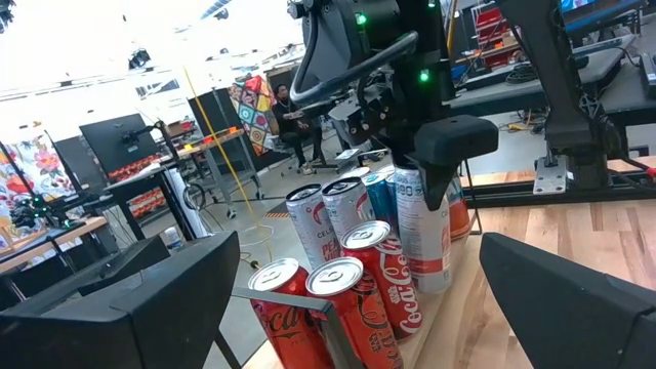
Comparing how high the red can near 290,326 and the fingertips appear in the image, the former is lower.
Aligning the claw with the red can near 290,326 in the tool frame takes 2 inches left and 7 inches down.
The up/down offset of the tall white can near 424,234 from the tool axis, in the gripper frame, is 5 inches down.
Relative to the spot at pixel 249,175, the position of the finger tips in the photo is lower.
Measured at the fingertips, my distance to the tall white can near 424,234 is 11 inches.
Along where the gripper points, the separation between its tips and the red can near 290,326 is 6 inches.
